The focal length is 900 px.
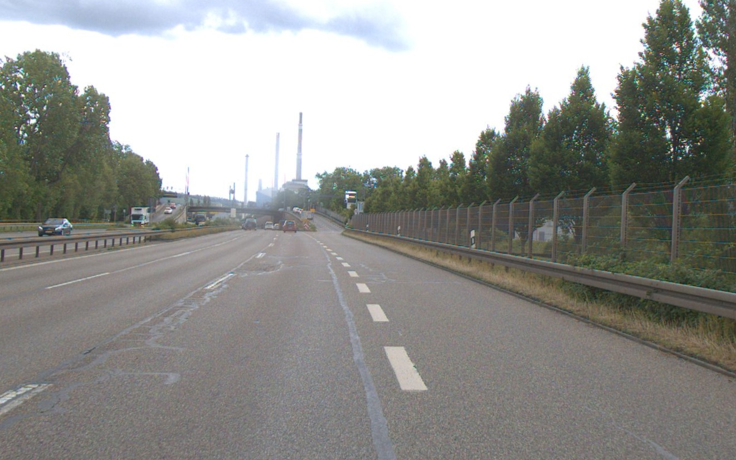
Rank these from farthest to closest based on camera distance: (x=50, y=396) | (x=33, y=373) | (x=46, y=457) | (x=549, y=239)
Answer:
1. (x=549, y=239)
2. (x=33, y=373)
3. (x=50, y=396)
4. (x=46, y=457)

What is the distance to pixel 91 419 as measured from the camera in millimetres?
6916

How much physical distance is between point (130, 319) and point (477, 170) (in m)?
33.8

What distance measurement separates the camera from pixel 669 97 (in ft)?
71.0

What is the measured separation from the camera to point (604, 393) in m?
8.20

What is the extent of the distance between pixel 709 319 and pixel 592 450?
21.1 ft

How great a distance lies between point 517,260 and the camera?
22550 mm

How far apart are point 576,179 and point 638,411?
2240 centimetres

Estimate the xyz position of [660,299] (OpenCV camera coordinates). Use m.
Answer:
(4.35, 0.99, 13.29)

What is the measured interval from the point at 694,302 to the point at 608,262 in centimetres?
399

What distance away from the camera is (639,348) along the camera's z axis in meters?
11.4

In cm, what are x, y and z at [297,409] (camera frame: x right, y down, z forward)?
(-57, 140, 740)

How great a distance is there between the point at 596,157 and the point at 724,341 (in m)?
19.1

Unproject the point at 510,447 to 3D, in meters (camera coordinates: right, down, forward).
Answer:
(0.97, 1.42, 6.15)

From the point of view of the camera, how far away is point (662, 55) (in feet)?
73.6

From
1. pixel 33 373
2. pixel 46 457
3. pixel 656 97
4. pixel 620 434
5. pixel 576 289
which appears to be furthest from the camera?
pixel 656 97

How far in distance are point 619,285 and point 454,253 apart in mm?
17675

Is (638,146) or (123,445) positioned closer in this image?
(123,445)

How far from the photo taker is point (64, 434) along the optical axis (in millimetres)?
6364

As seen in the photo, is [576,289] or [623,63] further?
[623,63]

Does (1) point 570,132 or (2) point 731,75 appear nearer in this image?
(1) point 570,132

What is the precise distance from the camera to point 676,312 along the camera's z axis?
12867 millimetres

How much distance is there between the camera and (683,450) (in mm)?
6170
